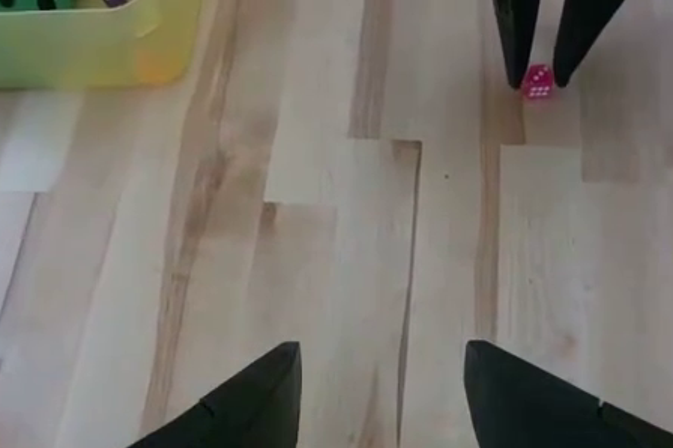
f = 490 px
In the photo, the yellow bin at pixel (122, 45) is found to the left of the gripper.
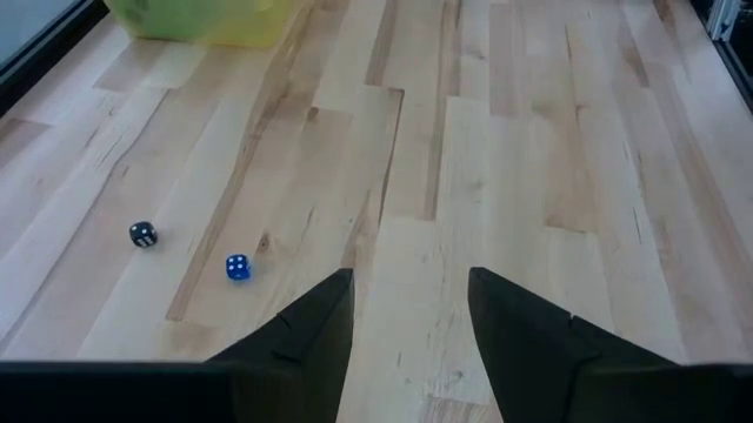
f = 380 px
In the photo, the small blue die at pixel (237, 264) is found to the left of the gripper.
